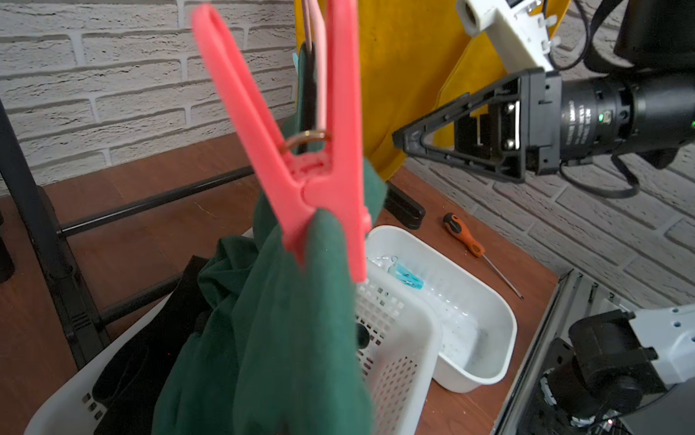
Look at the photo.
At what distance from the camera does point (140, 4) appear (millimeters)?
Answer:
501
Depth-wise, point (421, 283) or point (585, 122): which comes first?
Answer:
point (585, 122)
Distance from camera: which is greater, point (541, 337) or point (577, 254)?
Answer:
point (577, 254)
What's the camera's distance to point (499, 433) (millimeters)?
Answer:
87
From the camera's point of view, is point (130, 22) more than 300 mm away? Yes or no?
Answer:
yes
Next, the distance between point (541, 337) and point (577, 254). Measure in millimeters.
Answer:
237
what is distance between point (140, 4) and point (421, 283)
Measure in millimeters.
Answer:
637
